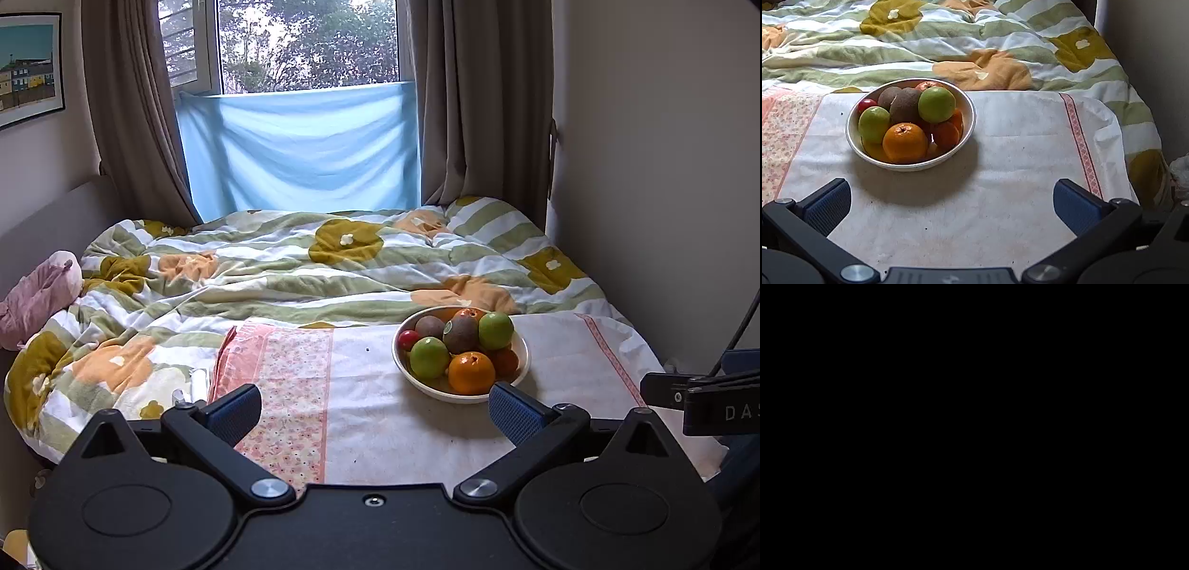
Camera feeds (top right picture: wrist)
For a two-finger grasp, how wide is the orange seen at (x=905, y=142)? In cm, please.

~6.3 cm

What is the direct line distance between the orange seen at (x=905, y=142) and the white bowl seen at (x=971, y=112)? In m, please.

~0.121 m

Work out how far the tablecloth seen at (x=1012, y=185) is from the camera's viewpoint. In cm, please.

~42.1 cm

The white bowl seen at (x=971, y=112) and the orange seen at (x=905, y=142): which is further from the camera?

the white bowl

